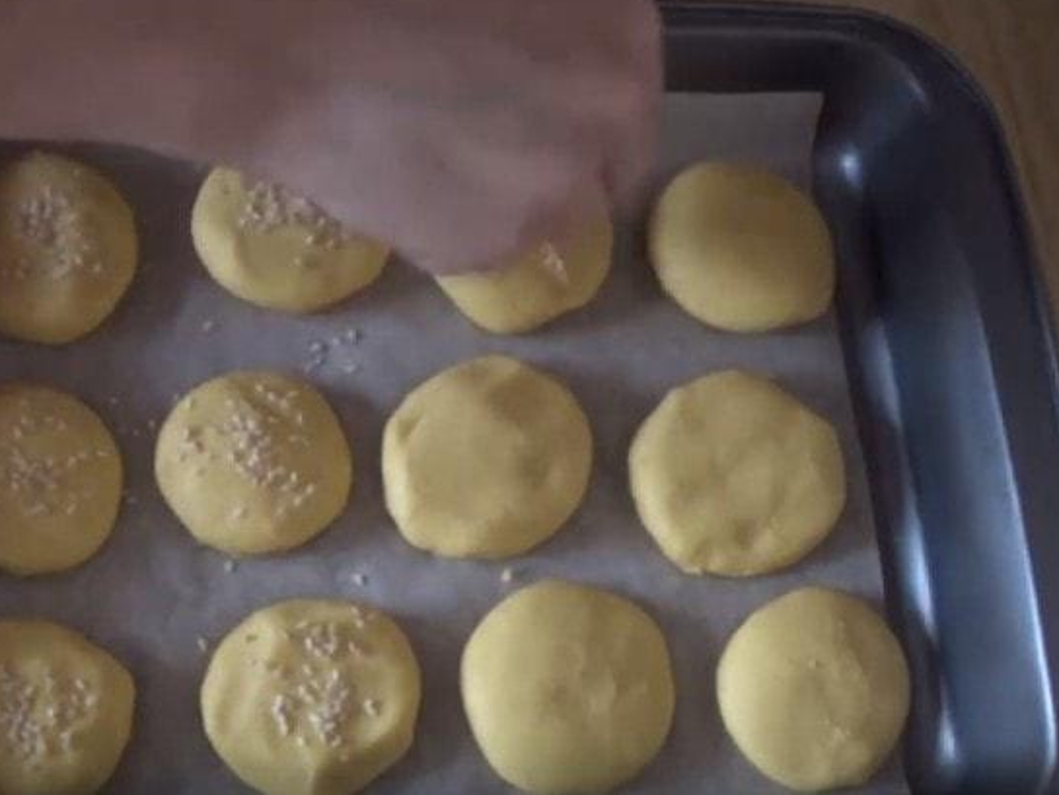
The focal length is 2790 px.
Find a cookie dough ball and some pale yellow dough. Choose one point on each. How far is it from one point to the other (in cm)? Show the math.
Cookie dough ball: at (736, 476), depth ~ 77.5 cm
Pale yellow dough: at (18, 480), depth ~ 77.4 cm
Difference across the image ~ 19.9 cm
Depth difference = 77.5 - 77.4 = 0.1 cm
Distance = sqrt(difference across the image**2 + depth difference**2) = sqrt(19.9**2 + 0.1**2) = 19.9 cm
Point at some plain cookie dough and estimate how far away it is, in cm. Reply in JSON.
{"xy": [485, 460], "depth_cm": 77.1}
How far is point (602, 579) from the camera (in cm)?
77.2
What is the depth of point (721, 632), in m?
0.77
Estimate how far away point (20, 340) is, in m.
0.79
